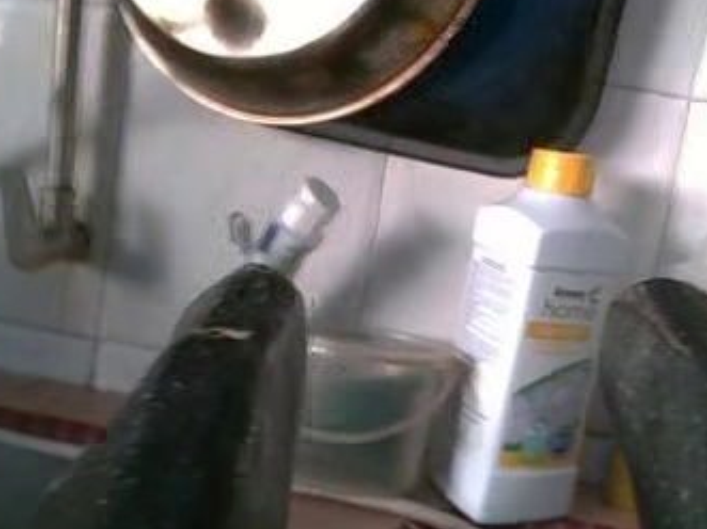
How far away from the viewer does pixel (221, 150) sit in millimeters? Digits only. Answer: 599
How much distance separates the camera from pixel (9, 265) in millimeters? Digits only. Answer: 633
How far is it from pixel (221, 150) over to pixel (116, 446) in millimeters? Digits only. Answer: 546
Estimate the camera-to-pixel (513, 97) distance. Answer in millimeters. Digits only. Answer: 523
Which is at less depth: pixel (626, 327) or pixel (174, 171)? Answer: pixel (626, 327)
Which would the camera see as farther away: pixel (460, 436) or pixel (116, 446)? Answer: pixel (460, 436)
